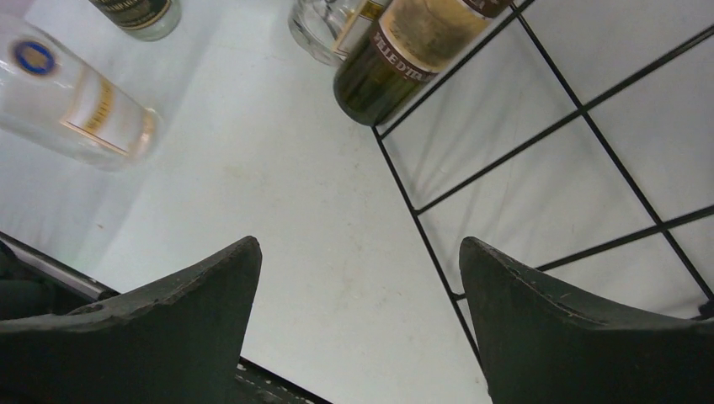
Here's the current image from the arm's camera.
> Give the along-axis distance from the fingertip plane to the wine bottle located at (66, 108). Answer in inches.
6.9 in
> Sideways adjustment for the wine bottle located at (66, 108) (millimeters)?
left: 250 mm
